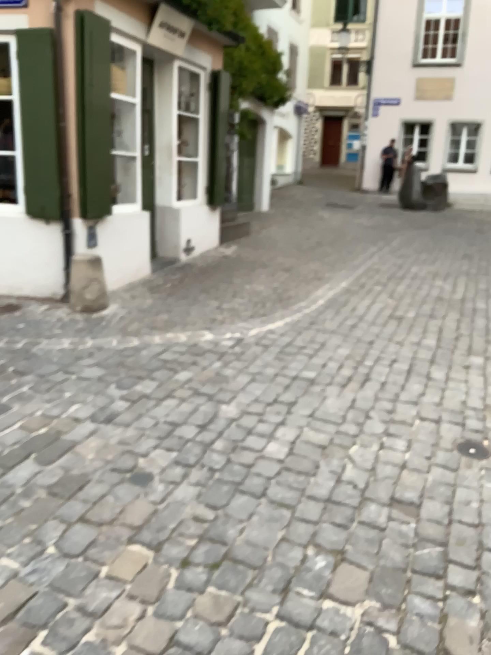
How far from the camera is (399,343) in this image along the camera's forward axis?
4.46 metres

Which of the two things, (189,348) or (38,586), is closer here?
(38,586)

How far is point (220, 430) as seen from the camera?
2963 mm

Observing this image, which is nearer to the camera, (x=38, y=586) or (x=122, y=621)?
(x=122, y=621)

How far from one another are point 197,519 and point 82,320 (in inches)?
106

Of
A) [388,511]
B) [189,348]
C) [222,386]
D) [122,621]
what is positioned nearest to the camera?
[122,621]

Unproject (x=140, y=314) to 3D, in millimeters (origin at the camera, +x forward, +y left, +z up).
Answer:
(4738, 911, 93)

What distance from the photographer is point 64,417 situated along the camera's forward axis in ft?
9.91

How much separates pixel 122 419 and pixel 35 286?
247 centimetres

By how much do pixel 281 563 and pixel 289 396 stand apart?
1.41m

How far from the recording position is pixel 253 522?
7.46 ft

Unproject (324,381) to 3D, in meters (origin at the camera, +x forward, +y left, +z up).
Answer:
(3.64, -0.52, -0.37)

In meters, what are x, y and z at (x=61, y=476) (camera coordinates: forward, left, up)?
(2.51, 0.84, -0.69)

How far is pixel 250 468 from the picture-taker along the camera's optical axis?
262cm

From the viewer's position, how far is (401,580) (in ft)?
6.59

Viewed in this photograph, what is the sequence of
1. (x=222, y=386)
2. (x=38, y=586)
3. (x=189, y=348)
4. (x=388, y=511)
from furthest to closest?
(x=189, y=348) → (x=222, y=386) → (x=388, y=511) → (x=38, y=586)

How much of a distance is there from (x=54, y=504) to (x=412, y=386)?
7.65ft

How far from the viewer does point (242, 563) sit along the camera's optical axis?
2055mm

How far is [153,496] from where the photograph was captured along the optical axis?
2400 millimetres

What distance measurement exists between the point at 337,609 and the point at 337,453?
0.99 meters

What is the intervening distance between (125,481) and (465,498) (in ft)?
5.05

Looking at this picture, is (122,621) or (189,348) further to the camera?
(189,348)

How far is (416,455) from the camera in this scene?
2.80 metres
